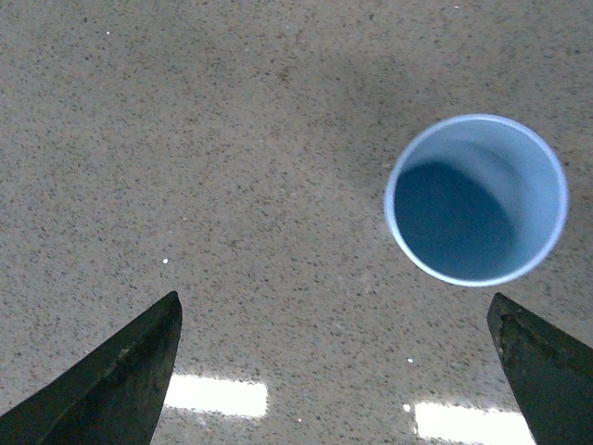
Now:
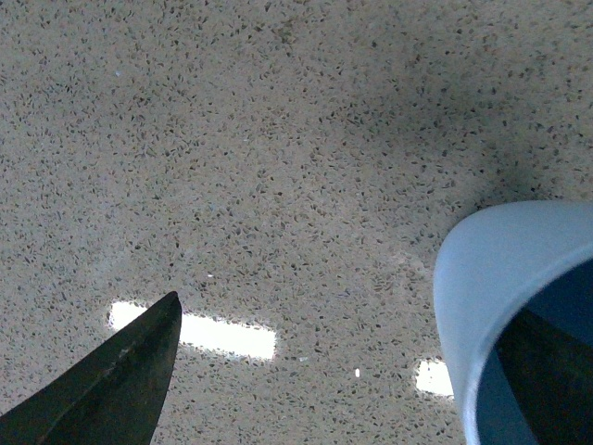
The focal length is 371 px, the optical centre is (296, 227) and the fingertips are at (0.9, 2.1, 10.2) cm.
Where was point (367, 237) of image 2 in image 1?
[343, 196]
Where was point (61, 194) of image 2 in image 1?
[131, 187]
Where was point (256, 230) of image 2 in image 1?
[270, 200]
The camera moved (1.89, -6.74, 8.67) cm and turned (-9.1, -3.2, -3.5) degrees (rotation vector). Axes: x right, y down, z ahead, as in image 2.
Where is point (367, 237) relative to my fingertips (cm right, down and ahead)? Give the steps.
In image 1: (343, 196)
Lens distortion: small
Corrected for the turn = (343, 196) rotated by (9.1, 3.2, 3.5) degrees = (369, 139)
Disparity in y = 139 - 237 = -98 px
Pixels from centre = 139 - 227 = -88 px
Depth = (focal length × move down - pixels from centre × move ahead) / disparity = (371 × (-6.74) - (-88) × 8.67) / (-98) = (-2500.54 - (-762.96)) / (-98) = -1737.58 / (-98) = 17.7 cm
Right of the camera = (x - centre x) × depth / focal length = (367 - 296) × 17.7 / 371 = 3.4 cm
Down from the camera = (y - centre y) × depth / focal length = (237 - 227) × 17.7 / 371 = 0.5 cm
Offset = (right, down, depth) - fingertips = (3.4, 0.5, 17.7) - (0.9, 2.1, 10.2) = (2.5, -1.6, 7.5) cm
Is that point where the fingertips would close? no
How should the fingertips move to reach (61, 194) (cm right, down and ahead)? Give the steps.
In image 1: (131, 187)
Lens distortion: small
Corrected for the turn = (131, 187) rotated by (9.1, 3.2, 3.5) degrees = (155, 118)
Disparity in x = 155 - 61 = 94 px
Pixels from centre = 155 - 296 = -141 px
Depth = (focal length × move right - pixels from centre × move ahead) / disparity = (371 × 1.89 - (-141) × 8.67) / 94 = (701.19 - (-1222.47)) / 94 = 1923.66 / 94 = 20.5 cm
Right of the camera = (x - centre x) × depth / focal length = (61 - 296) × 20.5 / 371 = -13.0 cm
Down from the camera = (y - centre y) × depth / focal length = (194 - 227) × 20.5 / 371 = -1.8 cm
Offset = (right, down, depth) - fingertips = (-13.0, -1.8, 20.5) - (0.9, 2.1, 10.2) = (-13.9, -3.9, 10.3) cm
Is that point where the fingertips would close? no
